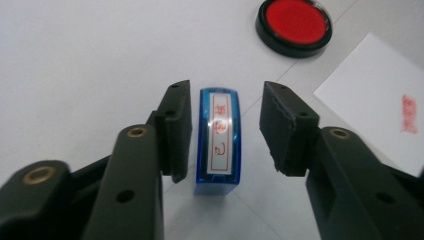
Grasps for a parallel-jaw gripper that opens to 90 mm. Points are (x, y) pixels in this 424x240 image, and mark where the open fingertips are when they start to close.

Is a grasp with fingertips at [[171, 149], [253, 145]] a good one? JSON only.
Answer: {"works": true}

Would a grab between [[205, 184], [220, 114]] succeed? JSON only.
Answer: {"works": false, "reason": "too_narrow"}

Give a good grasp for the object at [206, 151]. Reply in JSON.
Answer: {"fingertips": [[176, 145], [249, 148]]}

